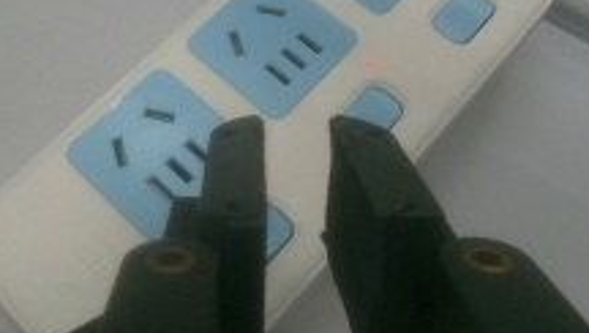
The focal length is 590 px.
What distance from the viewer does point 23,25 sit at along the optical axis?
18.5 cm

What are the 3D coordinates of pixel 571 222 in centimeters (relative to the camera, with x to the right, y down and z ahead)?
(7.8, 1.6, 17.7)

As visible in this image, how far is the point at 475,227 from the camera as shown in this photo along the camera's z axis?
17.4 cm

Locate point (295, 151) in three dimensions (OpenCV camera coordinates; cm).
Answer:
(0.0, -0.4, 14.6)

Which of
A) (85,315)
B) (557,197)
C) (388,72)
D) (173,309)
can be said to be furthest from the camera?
(557,197)

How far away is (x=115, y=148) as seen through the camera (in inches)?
5.64

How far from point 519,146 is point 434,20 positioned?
0.163 ft

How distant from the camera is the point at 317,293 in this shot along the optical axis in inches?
6.49

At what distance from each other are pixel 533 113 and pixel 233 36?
0.096 metres

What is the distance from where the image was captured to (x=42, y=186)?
139 millimetres

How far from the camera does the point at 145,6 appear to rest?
0.191 m

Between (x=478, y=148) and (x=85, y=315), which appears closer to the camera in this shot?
(x=85, y=315)

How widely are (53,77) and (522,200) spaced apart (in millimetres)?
147

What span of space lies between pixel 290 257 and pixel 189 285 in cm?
7.1

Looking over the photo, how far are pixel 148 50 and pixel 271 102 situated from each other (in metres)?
0.058

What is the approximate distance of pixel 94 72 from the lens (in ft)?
0.596

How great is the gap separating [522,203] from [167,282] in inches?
5.32

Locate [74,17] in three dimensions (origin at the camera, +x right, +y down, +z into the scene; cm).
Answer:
(-7.3, -4.9, 18.7)

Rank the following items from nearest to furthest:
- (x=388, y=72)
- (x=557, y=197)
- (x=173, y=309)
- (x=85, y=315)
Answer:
(x=173, y=309) < (x=85, y=315) < (x=388, y=72) < (x=557, y=197)

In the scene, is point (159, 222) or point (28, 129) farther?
point (28, 129)

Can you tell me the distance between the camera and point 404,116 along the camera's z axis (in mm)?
152

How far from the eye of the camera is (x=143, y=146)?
144 millimetres

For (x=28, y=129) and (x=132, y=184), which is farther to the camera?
(x=28, y=129)
